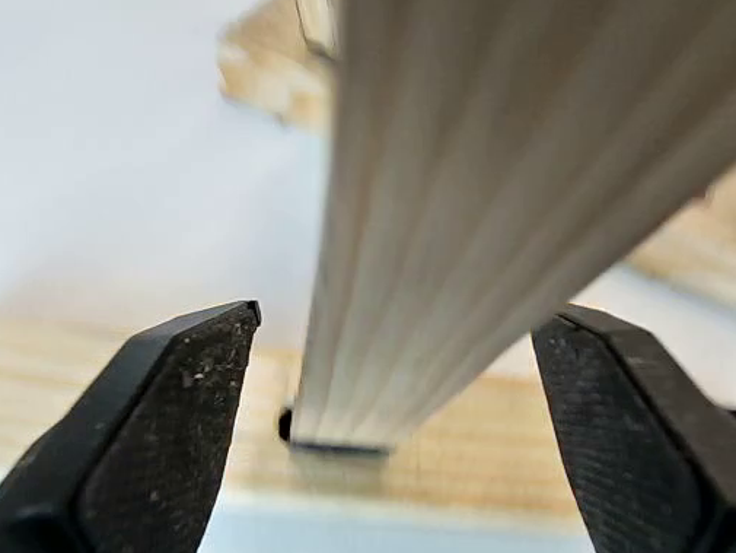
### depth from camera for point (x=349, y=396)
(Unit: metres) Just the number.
0.090

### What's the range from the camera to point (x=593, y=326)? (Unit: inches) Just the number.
2.9

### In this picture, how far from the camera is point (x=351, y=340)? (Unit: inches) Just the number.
2.9

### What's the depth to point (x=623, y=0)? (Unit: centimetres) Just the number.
3.4

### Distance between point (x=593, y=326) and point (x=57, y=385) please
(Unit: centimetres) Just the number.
12.9

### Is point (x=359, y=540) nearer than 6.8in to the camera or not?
Yes.

